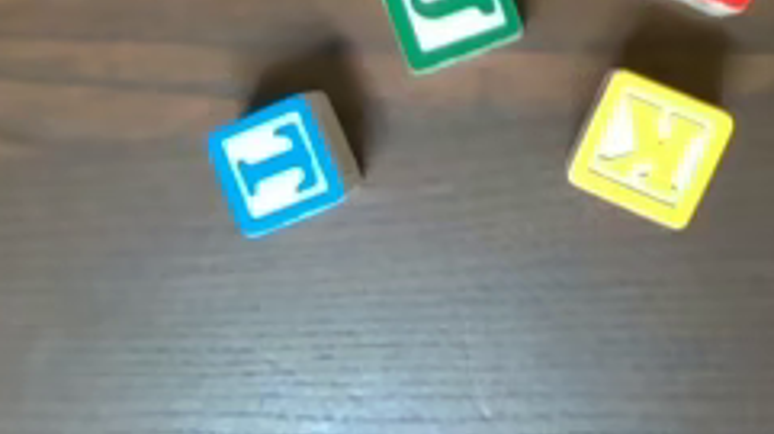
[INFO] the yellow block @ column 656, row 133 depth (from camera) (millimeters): 251
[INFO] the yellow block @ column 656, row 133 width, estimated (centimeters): 3.0
